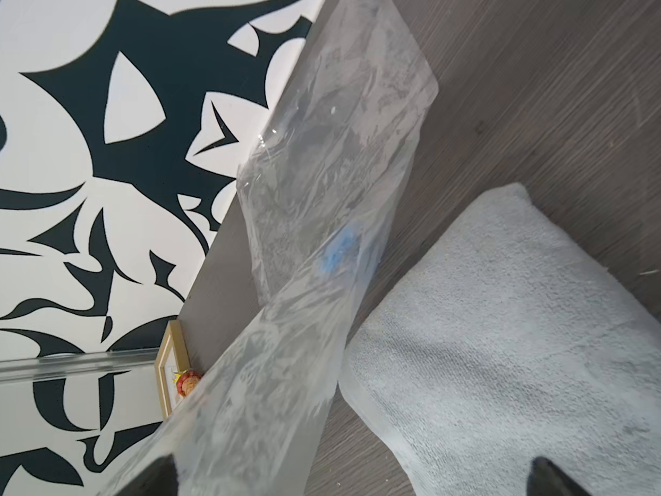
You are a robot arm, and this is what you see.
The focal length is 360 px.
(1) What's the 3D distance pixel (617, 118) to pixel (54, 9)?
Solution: 49.1 cm
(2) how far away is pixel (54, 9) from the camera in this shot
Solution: 38.5 cm
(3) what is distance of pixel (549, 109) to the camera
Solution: 20.9 cm
